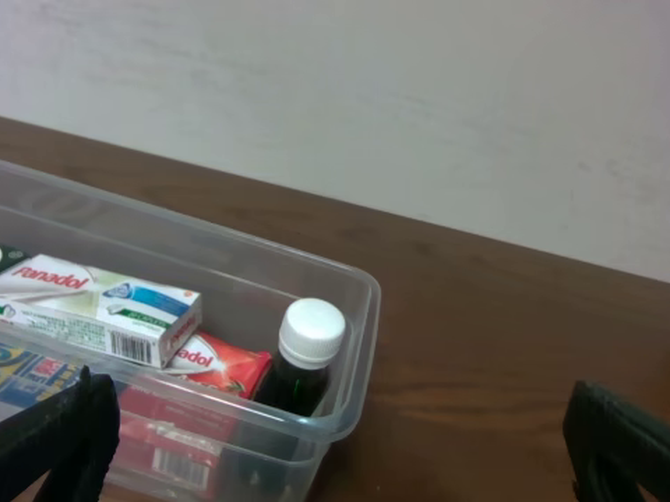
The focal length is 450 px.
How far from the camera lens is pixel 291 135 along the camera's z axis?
0.579 metres

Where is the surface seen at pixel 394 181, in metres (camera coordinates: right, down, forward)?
(0.078, -0.091, 0.595)

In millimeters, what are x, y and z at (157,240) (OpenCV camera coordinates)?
(-121, -7, 308)

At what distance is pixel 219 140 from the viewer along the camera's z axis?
1.933ft

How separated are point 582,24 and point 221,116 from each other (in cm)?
43.5

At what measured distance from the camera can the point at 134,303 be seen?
27.0 centimetres

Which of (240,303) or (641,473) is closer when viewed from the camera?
(641,473)

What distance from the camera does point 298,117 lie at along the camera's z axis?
22.35 inches

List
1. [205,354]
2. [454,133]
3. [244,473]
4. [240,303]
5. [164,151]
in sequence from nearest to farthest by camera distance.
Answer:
[244,473], [205,354], [240,303], [454,133], [164,151]

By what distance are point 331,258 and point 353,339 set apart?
0.234 metres

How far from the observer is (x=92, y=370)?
0.668 ft

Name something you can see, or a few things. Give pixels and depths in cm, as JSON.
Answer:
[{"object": "container", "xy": [359, 299], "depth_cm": 28.4}]

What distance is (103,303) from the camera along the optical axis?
267 mm

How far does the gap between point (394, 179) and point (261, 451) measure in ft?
1.444

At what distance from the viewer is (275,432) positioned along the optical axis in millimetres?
199

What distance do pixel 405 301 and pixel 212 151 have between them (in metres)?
0.328

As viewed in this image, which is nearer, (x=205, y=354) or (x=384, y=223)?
(x=205, y=354)

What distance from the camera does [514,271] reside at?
22.24 inches
